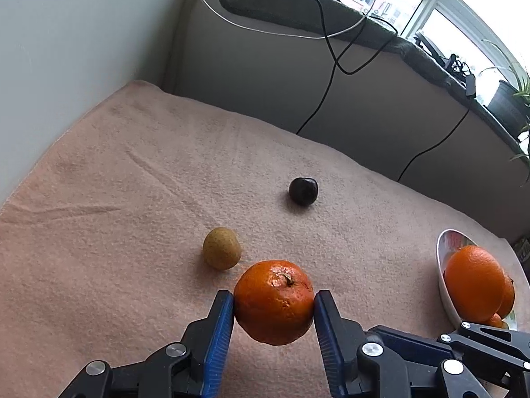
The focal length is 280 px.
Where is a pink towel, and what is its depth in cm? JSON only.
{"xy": [101, 216], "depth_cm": 16.3}
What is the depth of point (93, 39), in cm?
15.8
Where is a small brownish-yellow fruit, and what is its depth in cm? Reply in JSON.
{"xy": [222, 247], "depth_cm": 16.8}
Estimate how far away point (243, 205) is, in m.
0.23
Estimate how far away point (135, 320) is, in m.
0.13
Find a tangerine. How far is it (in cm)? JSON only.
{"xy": [274, 301], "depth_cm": 11.3}
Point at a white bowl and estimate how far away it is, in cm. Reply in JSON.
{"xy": [452, 241], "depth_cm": 29.4}
